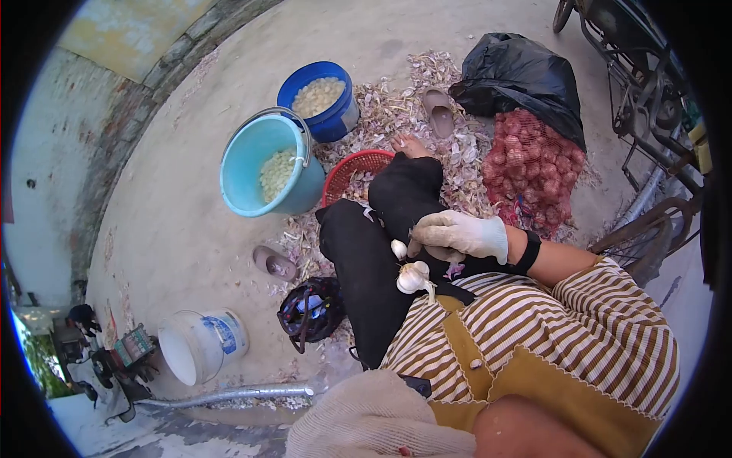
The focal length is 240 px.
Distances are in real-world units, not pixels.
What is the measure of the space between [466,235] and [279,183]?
0.75m

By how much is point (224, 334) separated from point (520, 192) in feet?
4.18

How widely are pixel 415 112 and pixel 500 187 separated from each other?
1.376 ft

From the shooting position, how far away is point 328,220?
1.479 feet

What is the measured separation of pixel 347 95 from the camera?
2.120 ft

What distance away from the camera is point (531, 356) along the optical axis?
0.14 metres

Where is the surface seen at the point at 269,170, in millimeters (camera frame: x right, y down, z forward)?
(-358, -243, 850)

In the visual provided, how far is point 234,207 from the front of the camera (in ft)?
2.12

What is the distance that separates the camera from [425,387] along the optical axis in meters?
0.17

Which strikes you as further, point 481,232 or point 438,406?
point 481,232

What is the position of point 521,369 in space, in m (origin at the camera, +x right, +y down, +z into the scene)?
(0.134, 0.115, 0.136)

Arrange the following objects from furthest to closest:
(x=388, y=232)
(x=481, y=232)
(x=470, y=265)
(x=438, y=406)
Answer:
(x=388, y=232)
(x=470, y=265)
(x=481, y=232)
(x=438, y=406)

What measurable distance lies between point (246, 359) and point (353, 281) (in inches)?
37.95

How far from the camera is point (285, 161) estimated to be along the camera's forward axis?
84.4 cm

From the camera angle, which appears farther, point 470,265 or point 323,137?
point 323,137

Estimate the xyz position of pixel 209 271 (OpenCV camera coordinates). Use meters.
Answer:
(-0.786, 0.205, 1.024)

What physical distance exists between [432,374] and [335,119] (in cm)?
74.0

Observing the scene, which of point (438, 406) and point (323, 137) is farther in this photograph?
point (323, 137)

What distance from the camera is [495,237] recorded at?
0.27 meters

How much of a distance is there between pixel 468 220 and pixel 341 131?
0.65 metres

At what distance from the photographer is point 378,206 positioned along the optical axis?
451 millimetres

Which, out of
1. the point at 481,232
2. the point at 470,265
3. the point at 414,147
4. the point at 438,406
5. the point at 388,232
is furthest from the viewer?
the point at 414,147

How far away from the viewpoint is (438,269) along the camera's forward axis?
0.39 metres
